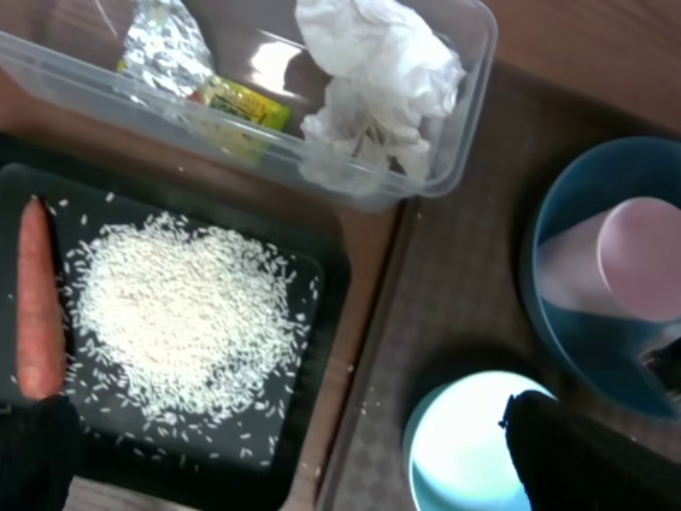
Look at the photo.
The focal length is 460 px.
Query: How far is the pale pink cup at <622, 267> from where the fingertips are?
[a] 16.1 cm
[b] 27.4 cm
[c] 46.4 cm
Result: [b]
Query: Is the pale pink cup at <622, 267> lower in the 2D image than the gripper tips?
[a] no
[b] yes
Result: [a]
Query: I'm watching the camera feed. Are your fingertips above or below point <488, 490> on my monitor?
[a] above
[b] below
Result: [a]
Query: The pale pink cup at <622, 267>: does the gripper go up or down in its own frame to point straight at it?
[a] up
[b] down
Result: [b]
